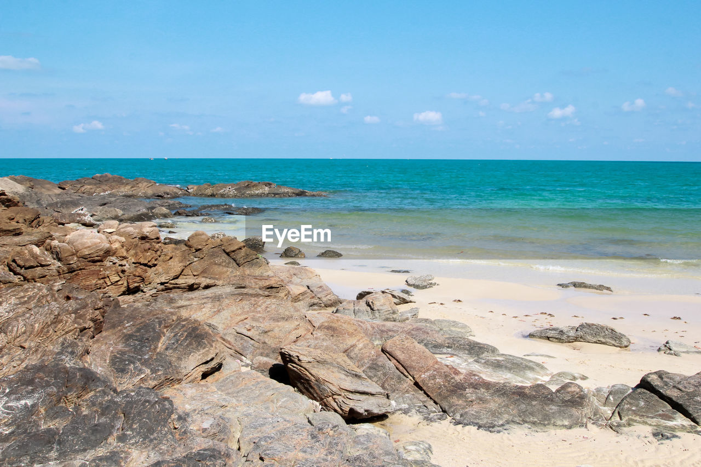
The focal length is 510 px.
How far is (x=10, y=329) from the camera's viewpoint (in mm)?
5598

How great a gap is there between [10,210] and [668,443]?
1123 centimetres

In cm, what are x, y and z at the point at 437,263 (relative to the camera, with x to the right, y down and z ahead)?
(291, 100, 1702)

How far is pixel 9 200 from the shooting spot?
36.7 ft

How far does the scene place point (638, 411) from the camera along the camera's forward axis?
6.43 m

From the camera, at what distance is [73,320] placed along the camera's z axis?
612cm

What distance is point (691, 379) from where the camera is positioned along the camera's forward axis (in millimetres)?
6750

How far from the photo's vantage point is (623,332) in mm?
10141

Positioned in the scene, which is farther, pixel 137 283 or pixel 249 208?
pixel 249 208

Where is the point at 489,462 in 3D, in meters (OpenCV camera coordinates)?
(1.51, 2.49, 5.54)

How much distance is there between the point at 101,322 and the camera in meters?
6.51

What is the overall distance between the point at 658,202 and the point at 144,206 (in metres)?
37.2

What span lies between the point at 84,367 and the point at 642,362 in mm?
8264

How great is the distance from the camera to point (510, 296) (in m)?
12.8

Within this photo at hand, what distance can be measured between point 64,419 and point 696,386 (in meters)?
7.28

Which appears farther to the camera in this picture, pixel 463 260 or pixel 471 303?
pixel 463 260

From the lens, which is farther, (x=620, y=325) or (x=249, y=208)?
(x=249, y=208)

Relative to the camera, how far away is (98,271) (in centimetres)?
798

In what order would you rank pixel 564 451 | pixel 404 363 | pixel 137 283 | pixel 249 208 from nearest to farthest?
pixel 564 451, pixel 404 363, pixel 137 283, pixel 249 208

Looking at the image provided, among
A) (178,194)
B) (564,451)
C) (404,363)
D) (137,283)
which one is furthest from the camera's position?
(178,194)

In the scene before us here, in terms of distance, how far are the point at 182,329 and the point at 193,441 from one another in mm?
2379

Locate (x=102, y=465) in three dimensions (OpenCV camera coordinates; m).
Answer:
(-1.92, 1.80, 3.96)

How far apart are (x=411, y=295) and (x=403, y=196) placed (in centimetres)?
3390
